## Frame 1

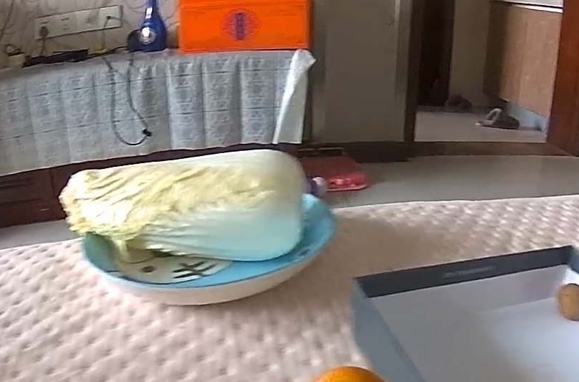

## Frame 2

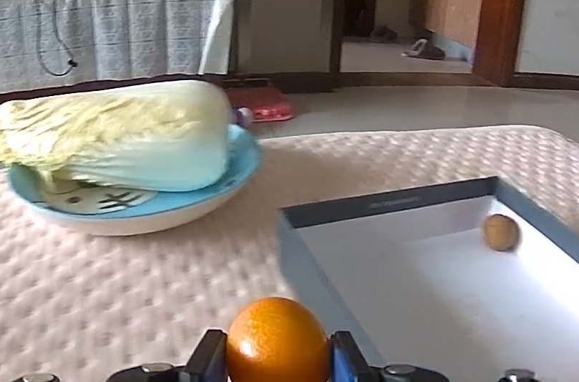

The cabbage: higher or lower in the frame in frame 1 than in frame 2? lower
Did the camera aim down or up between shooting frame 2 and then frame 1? up
